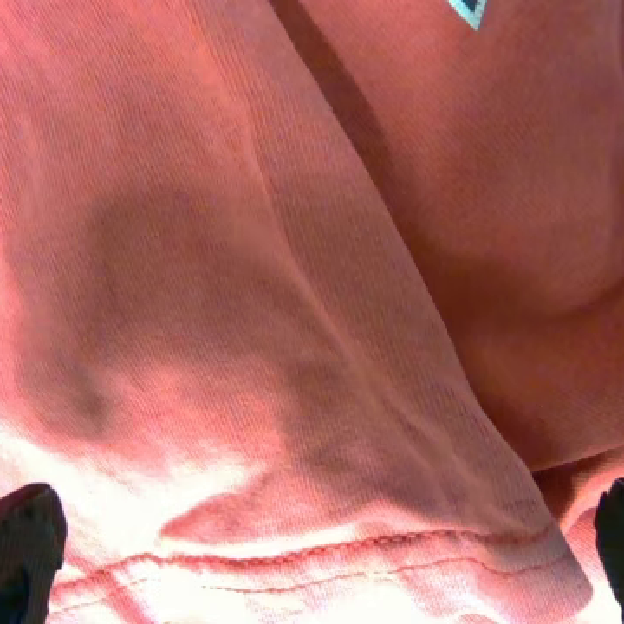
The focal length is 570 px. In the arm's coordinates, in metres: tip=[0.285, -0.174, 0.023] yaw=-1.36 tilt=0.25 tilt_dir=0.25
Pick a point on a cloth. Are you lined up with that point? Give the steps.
Cloth: at (314, 274)
Spot straight below the gripper: (327, 487)
Gap right in the image ≈ -0.003 m
Gap up in the image ≈ 0.038 m
Image right, in the arm's axes = (cos(yaw), sin(yaw)) = (cos(-1.36), sin(-1.36)) = (0.209, -0.978)
Image up, in the arm's axes = (-sin(yaw), cos(yaw)) = (0.978, 0.209)
Move = gap right × image right + gap up × image up = -0.003 × (0.209, -0.978) + 0.038 × (0.978, 0.209) = (0.037, 0.011) m
Target = tip + move = (0.285, -0.174) + (0.037, 0.011) = (0.322, -0.163) m
Distance to move = √(0.037² + 0.011²) = 0.039 m
Lined up (within 0.02 m)? 0.039 ≥ 0.02, so no
